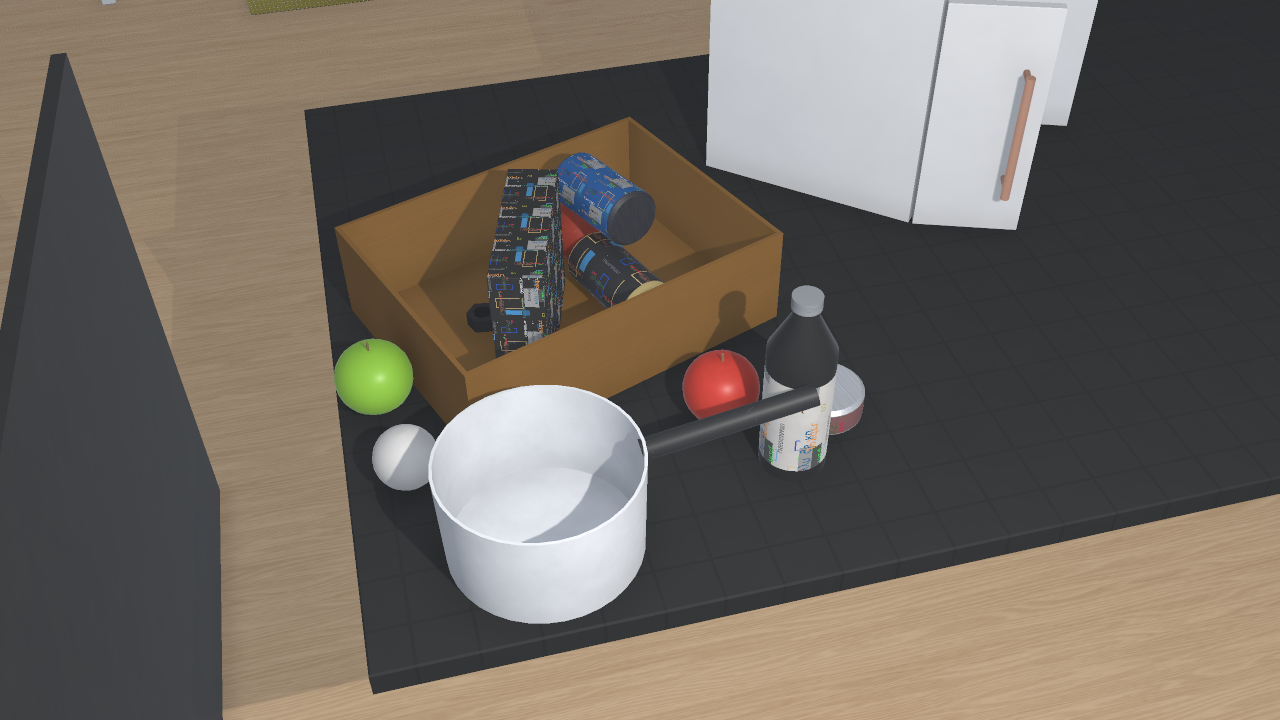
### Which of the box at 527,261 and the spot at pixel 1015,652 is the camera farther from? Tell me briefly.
The spot at pixel 1015,652, by depth.

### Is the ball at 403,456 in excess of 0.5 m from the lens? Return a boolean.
true

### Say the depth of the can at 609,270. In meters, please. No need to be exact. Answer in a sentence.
It's about 1.4 m away.

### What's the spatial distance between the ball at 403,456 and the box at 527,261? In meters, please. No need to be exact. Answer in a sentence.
They're about 0.2 m apart.

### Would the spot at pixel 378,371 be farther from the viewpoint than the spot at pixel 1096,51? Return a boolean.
false

